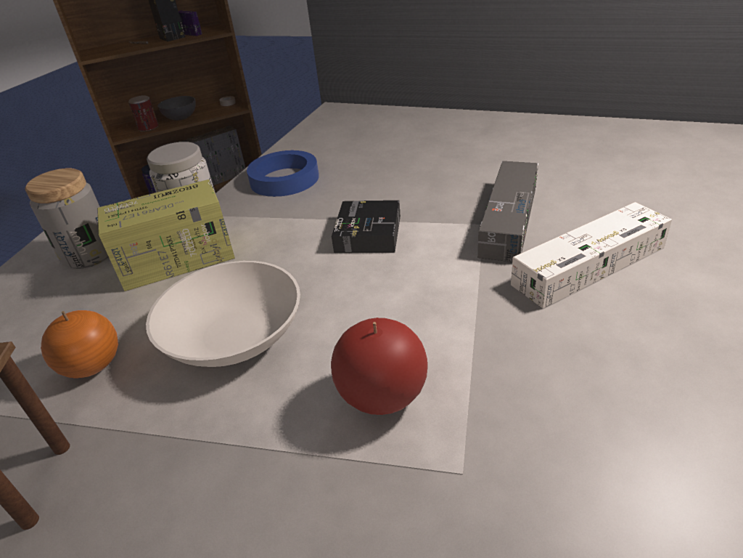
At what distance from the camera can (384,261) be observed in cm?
64.3

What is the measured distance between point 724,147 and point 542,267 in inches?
18.01

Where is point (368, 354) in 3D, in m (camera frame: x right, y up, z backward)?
(-0.003, -0.058, -0.426)

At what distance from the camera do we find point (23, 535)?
1.339ft

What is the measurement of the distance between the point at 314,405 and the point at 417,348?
0.360 feet

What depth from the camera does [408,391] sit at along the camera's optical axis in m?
0.432

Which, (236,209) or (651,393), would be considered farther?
(236,209)

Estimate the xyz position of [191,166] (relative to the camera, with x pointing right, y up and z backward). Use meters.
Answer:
(-0.221, 0.137, -0.677)

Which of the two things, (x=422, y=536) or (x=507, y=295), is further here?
(x=507, y=295)

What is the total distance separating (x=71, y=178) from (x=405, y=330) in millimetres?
455

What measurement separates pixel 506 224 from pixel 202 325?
34.6cm

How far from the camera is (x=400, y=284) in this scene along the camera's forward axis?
1.990ft

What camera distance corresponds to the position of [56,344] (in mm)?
497

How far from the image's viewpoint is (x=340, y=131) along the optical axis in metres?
0.970

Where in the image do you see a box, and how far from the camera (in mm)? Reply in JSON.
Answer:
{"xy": [588, 253], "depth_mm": 559}

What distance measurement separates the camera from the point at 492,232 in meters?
0.606

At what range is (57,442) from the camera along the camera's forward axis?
457 millimetres

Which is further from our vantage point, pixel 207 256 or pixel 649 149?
pixel 649 149
